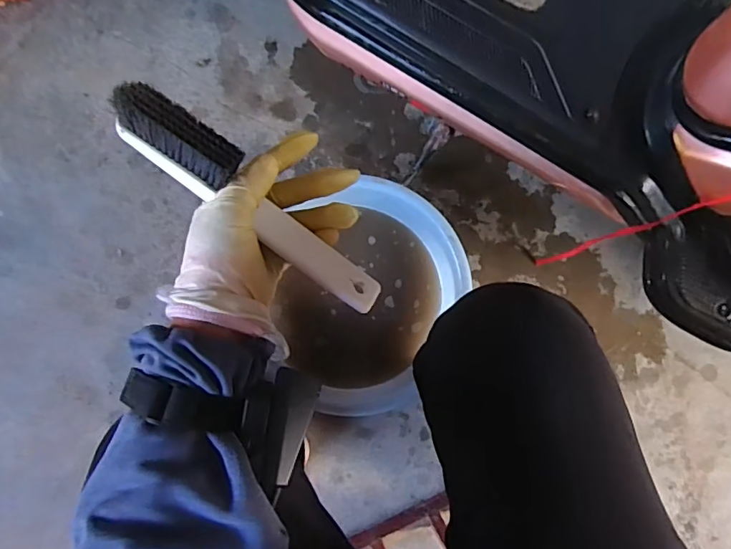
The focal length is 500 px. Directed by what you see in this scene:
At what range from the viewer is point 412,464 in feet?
2.599

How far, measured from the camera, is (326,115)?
2.855 feet

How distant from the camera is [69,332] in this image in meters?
0.768

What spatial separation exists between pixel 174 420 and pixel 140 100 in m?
0.197

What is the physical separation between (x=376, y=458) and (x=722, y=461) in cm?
58.3

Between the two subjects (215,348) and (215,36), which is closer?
(215,348)

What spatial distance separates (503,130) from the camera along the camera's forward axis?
0.636 m

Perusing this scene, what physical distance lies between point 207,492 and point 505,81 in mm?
540

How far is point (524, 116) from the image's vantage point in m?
0.610

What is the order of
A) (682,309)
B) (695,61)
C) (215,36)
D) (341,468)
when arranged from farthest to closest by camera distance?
(215,36) > (341,468) > (682,309) > (695,61)

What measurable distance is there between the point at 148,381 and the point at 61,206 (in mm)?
647

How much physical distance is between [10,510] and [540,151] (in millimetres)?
927

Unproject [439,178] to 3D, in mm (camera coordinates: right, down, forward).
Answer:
(128, -166, 870)

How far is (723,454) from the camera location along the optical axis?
84.0 centimetres

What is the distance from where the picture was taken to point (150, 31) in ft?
2.848

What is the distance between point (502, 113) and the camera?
0.622 meters

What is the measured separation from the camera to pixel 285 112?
86.8 cm

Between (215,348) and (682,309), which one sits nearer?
(215,348)

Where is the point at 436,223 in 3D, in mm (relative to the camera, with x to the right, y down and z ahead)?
(106, -76, 745)

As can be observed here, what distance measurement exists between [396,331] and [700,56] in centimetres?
50.5

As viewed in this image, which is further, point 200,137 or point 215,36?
point 215,36

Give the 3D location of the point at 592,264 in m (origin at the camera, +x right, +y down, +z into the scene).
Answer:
(0.394, -0.017, 0.866)

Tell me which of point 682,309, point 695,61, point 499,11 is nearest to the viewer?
point 695,61
